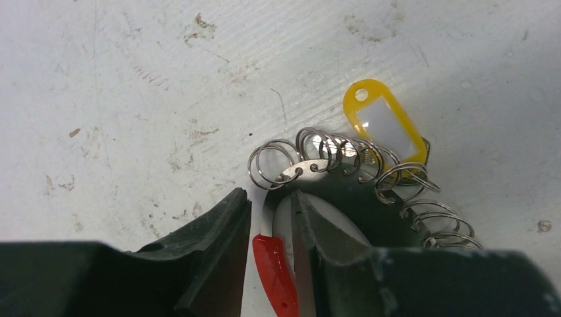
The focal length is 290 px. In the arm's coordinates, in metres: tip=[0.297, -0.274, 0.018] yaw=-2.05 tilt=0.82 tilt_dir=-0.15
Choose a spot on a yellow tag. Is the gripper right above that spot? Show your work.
Yellow tag: at (378, 119)
Going straight down, the gripper lands at: (272, 192)
Offset right in the picture ≈ 0.053 m
Offset up in the picture ≈ 0.039 m
Picture right, in the arm's axes = (cos(yaw), sin(yaw)) = (cos(-2.05), sin(-2.05)) = (-0.461, -0.887)
Picture up, in the arm's axes = (-sin(yaw), cos(yaw)) = (0.887, -0.461)
Move = offset right · picture right + offset up · picture up = 0.053 · (-0.461, -0.887) + 0.039 · (0.887, -0.461) = (0.010, -0.065) m
New position = tip + move = (0.297, -0.274) + (0.010, -0.065) = (0.307, -0.339) m
Length of the move = √(0.010² + (-0.065)²) = 0.066 m
Lined up (within 0.02 m)? 0.066 ≥ 0.02, so no
